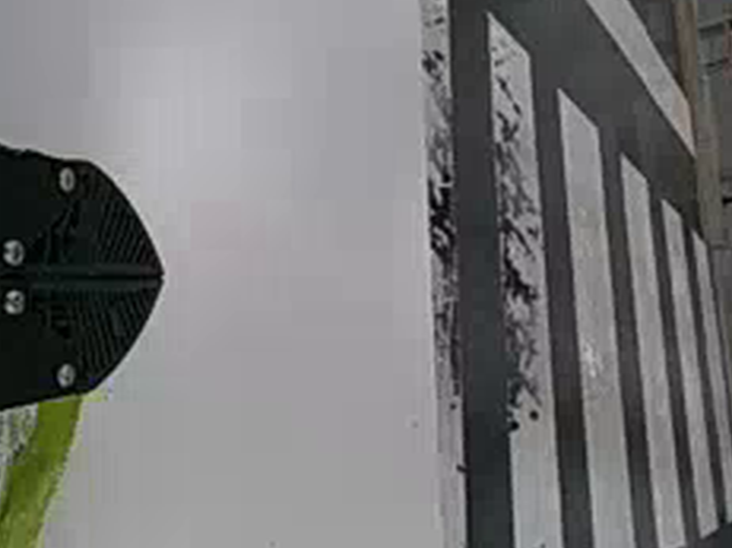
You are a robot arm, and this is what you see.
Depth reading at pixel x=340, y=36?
About 0.54 m.

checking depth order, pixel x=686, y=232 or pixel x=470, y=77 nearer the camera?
Pixel x=470, y=77.

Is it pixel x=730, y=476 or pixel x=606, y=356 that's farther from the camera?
Pixel x=730, y=476.

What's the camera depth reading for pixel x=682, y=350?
About 4.61 m.

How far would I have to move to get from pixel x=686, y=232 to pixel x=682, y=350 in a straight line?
About 1.11 m.

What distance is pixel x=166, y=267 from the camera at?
About 0.37 m.

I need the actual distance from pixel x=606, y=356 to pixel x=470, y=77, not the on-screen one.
About 1.56 m.

